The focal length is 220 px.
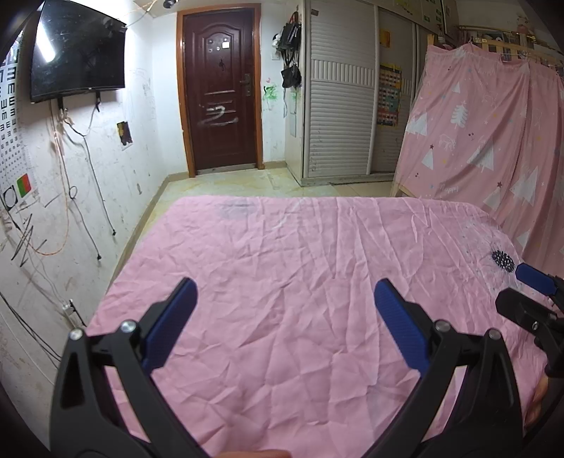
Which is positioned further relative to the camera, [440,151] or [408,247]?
[440,151]

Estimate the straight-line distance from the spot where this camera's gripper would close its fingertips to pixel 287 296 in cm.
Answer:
5.9

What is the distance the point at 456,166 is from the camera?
1.062m

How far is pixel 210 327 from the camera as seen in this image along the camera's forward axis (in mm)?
151

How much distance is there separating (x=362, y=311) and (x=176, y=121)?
2.501m

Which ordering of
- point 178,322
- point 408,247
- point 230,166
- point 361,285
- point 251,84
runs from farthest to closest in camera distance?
point 230,166 > point 251,84 > point 408,247 > point 361,285 > point 178,322

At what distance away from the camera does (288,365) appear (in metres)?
0.129

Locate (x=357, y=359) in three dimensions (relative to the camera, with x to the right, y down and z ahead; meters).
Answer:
(0.053, 0.100, 0.129)

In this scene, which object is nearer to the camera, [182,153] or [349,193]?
[349,193]

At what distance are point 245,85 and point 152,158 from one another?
1.243 meters

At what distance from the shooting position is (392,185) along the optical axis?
170.4cm

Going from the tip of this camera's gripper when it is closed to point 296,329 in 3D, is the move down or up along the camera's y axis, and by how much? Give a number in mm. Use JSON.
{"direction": "down", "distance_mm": 48}

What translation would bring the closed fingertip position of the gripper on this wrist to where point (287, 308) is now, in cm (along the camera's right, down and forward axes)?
(0.2, 3.6, 4.1)

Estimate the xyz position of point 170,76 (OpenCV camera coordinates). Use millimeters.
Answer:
(-1214, -1536, 1669)

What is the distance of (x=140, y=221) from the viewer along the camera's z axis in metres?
1.500

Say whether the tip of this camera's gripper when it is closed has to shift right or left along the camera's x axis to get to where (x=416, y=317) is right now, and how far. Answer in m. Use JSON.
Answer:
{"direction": "right", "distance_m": 0.054}

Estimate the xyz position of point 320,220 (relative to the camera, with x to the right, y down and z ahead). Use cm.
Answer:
(4.6, -0.4, 28.0)

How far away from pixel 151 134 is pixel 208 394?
2.358 metres

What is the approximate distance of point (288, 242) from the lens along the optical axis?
0.795 feet

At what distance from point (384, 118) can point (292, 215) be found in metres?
2.210

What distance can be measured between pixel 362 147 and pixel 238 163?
1.412m

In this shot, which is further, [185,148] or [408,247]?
[185,148]

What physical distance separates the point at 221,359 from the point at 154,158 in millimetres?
2315

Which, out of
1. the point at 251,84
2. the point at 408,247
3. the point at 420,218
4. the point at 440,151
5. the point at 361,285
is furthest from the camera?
the point at 251,84

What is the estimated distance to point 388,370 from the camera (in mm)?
118

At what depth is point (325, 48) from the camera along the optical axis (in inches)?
55.07

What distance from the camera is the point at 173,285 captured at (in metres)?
0.184
